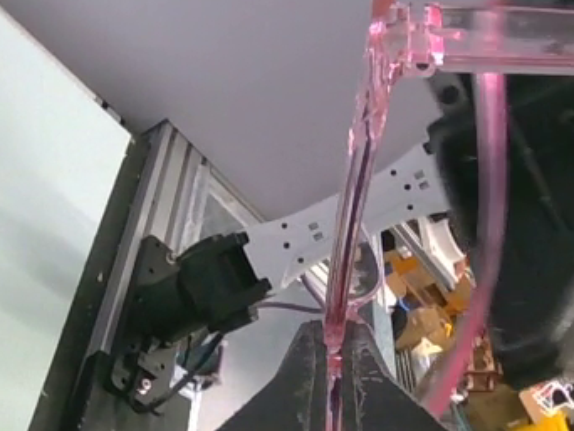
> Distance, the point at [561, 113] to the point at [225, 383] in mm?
625 mm.
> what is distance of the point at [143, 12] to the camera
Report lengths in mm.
799 mm.
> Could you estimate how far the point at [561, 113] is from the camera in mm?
170 mm.
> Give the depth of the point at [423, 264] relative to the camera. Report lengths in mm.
1583 mm.
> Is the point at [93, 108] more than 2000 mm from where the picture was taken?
Nope.
